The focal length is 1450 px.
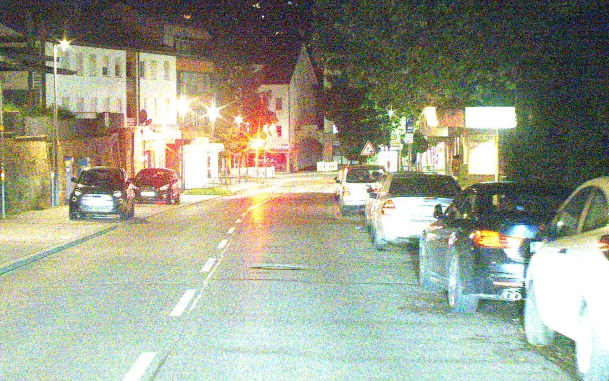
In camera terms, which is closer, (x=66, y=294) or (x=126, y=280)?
(x=66, y=294)

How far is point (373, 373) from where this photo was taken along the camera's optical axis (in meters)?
10.9

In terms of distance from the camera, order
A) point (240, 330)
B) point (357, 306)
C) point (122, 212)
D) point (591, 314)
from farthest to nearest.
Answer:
1. point (122, 212)
2. point (357, 306)
3. point (240, 330)
4. point (591, 314)

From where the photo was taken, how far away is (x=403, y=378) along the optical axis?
424 inches

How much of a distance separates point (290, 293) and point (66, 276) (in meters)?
4.74

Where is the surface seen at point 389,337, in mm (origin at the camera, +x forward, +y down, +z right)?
(13325, 1338, 781)

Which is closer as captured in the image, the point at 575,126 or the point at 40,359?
the point at 40,359

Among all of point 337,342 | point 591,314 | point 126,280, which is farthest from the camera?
point 126,280

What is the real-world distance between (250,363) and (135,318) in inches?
152

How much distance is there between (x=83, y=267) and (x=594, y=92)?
40.9ft

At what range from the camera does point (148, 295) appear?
58.5 ft

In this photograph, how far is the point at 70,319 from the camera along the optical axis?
1511cm

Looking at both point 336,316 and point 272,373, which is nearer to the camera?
point 272,373

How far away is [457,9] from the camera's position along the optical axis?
24.0 metres

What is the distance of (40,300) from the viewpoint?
17496 mm

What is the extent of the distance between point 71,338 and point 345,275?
322 inches

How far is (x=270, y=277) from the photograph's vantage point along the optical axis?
20.5m

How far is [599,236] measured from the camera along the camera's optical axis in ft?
35.5

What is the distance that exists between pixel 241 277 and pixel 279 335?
23.6 feet

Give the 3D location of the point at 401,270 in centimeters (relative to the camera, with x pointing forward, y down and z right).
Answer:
(2213, 122, 148)

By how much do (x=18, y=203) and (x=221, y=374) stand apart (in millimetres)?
31046

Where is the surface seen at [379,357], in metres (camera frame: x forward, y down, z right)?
(11.88, 1.36, 0.62)

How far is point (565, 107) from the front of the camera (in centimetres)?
3201
